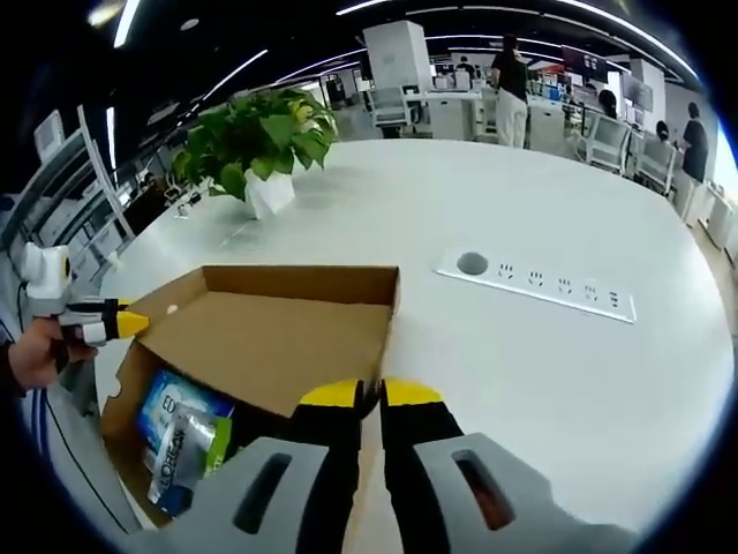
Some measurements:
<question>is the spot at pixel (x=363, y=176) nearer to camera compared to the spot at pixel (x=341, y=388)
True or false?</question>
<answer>False</answer>
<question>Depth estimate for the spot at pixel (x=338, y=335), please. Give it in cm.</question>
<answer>~20.4 centimeters</answer>
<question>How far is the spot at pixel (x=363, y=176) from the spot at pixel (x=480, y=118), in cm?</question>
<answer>~267.6 centimeters</answer>
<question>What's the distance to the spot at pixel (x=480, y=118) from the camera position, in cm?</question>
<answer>~225.1 centimeters</answer>
